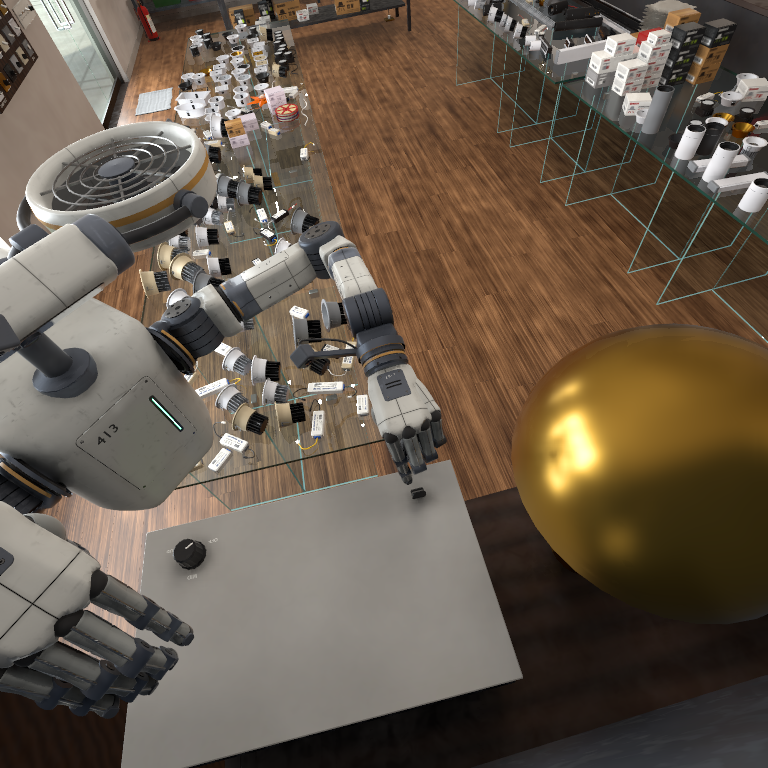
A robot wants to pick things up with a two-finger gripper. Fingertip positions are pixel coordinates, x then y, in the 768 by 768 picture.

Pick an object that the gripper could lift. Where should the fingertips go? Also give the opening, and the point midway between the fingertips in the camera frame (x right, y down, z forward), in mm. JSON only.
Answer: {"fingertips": [[179, 575], [206, 536]], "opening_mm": 54, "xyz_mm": [-251, 225, 576]}

